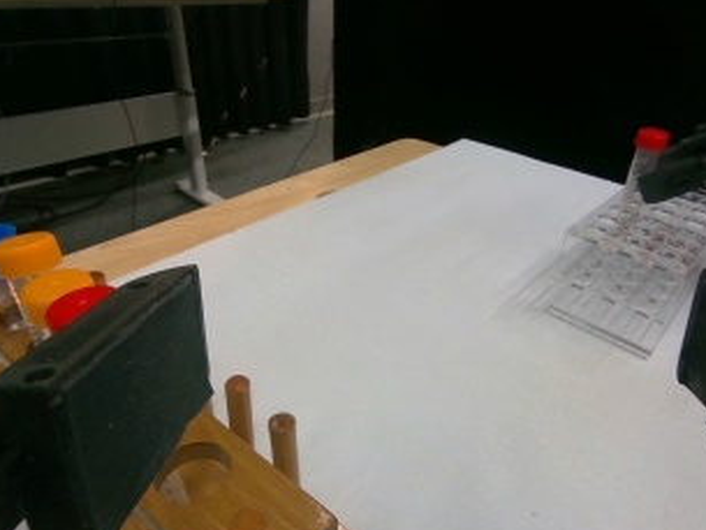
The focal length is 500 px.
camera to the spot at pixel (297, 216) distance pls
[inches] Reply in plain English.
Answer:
The camera sees the spot at pixel (297, 216) at a depth of 19.8 in.
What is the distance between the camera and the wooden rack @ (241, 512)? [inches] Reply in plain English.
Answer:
The depth at the wooden rack @ (241, 512) is 5.9 in.
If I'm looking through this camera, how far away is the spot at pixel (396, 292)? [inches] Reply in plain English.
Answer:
Measured from the camera, the spot at pixel (396, 292) is 15.4 in away.
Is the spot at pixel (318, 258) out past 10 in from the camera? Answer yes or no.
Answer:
yes
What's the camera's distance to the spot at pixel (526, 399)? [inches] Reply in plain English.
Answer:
The spot at pixel (526, 399) lies at roughly 11.8 in from the camera.
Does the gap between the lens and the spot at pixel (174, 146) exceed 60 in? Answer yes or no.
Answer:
yes
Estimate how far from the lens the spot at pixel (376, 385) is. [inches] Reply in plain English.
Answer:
The estimated depth of the spot at pixel (376, 385) from the camera is 12.2 in.
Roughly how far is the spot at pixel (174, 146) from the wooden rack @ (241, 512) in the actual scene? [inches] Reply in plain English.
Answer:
The distance from the spot at pixel (174, 146) to the wooden rack @ (241, 512) is 94.9 in.
